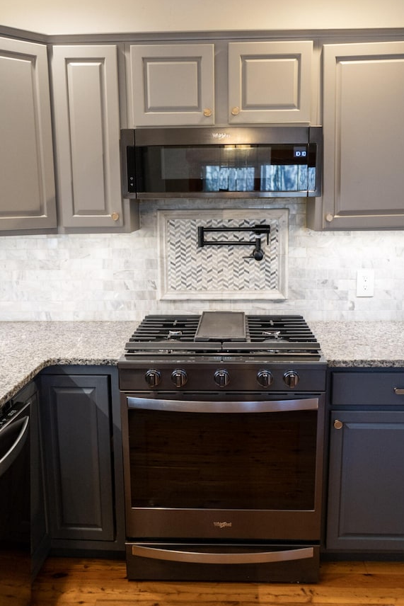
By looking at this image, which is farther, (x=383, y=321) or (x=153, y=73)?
(x=383, y=321)

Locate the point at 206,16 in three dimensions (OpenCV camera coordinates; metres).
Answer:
(0.02, -1.31, 2.51)

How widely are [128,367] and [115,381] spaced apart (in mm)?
114

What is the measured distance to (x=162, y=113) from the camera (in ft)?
7.51

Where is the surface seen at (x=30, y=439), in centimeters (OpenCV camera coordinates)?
(-66, 52, 213)

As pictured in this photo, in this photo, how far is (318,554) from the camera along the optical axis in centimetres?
223

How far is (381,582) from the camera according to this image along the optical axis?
2265 millimetres

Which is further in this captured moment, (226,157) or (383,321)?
(383,321)

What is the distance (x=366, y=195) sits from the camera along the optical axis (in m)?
2.33

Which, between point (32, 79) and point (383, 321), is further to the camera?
point (383, 321)

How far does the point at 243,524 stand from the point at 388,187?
152 cm

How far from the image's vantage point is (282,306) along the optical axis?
2745 millimetres

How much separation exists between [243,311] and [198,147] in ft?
2.81

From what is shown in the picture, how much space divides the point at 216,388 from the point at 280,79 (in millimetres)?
1280

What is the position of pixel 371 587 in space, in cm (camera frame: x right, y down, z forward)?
(69, 116, 224)

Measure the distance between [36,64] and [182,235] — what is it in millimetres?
979

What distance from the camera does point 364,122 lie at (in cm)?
228

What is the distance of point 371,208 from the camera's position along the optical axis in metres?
2.34

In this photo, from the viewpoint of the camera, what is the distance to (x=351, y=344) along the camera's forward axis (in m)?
2.33

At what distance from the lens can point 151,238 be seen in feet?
8.92

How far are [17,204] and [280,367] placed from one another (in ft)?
4.22
